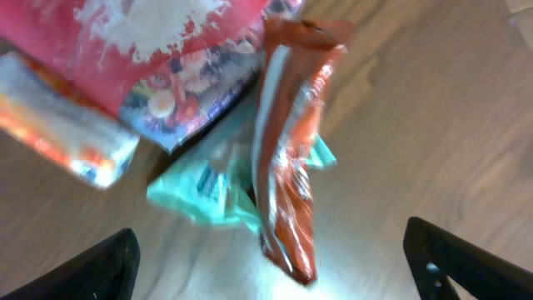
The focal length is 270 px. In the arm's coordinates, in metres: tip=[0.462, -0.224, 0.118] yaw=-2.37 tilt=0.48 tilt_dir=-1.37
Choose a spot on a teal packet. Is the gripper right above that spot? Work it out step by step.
Teal packet: pixel (208, 187)
Spot straight below the gripper: (231, 202)
Offset right in the picture ≈ -0.014 m
Offset up in the picture ≈ 0.010 m
Picture right, in the arm's axes = (cos(yaw), sin(yaw)) = (cos(-2.37), sin(-2.37)) = (-0.717, -0.697)
Picture up, in the arm's axes = (-sin(yaw), cos(yaw)) = (0.697, -0.717)
Move = offset right × picture right + offset up × picture up = -0.014 × (-0.717, -0.697) + 0.010 × (0.697, -0.717) = (0.017, 0.003) m
Goal = tip + move = (0.462, -0.224) + (0.017, 0.003) = (0.479, -0.221) m
Length of the move = √(0.017² + 0.003²) = 0.017 m
Lined up (within 0.02 m)? 0.017 < 0.02, so yes
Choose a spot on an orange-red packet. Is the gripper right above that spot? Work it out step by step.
Orange-red packet: pixel (286, 167)
Spot straight below the gripper: (231, 202)
Offset right in the picture ≈ 0.029 m
Offset up in the picture ≈ 0.024 m
Picture right, in the arm's axes = (cos(yaw), sin(yaw)) = (cos(-2.37), sin(-2.37)) = (-0.717, -0.697)
Picture up, in the arm's axes = (-sin(yaw), cos(yaw)) = (0.697, -0.717)
Move = offset right × picture right + offset up × picture up = 0.029 × (-0.717, -0.697) + 0.024 × (0.697, -0.717) = (-0.004, -0.037) m
Goal = tip + move = (0.462, -0.224) + (-0.004, -0.037) = (0.458, -0.261) m
Length of the move = √((-0.004)² + (-0.037)²) = 0.037 m
Lined up (within 0.02 m)? 0.037 ≥ 0.02, so no
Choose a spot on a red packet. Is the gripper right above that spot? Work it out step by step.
Red packet: pixel (158, 50)
Spot straight below the gripper: (231, 202)
Offset right in the picture ≈ -0.039 m
Offset up in the picture ≈ 0.083 m
Picture right, in the arm's axes = (cos(yaw), sin(yaw)) = (cos(-2.37), sin(-2.37)) = (-0.717, -0.697)
Picture up, in the arm's axes = (-sin(yaw), cos(yaw)) = (0.697, -0.717)
Move = offset right × picture right + offset up × picture up = -0.039 × (-0.717, -0.697) + 0.083 × (0.697, -0.717) = (0.086, -0.032) m
Goal = tip + move = (0.462, -0.224) + (0.086, -0.032) = (0.548, -0.256) m
Length of the move = √(0.086² + (-0.032)²) = 0.092 m
Lined up (within 0.02 m)? 0.092 ≥ 0.02, so no
